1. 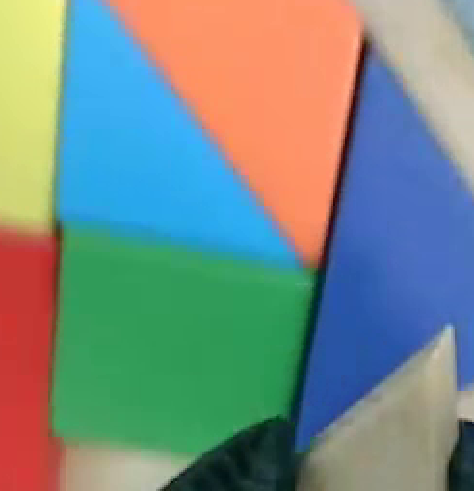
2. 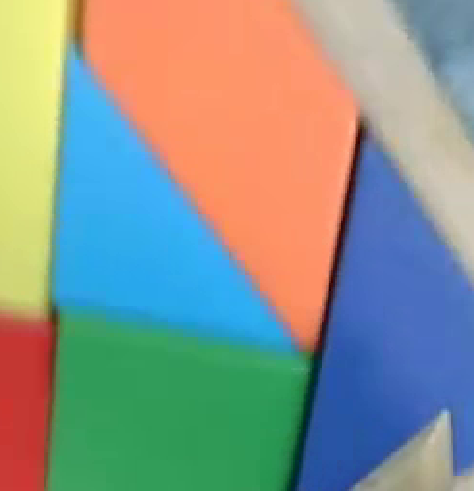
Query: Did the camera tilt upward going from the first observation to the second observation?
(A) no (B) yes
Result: (B)
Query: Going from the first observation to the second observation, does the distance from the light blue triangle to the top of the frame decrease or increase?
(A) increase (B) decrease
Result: (A)
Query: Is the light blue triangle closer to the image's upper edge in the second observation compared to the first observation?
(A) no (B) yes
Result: (A)
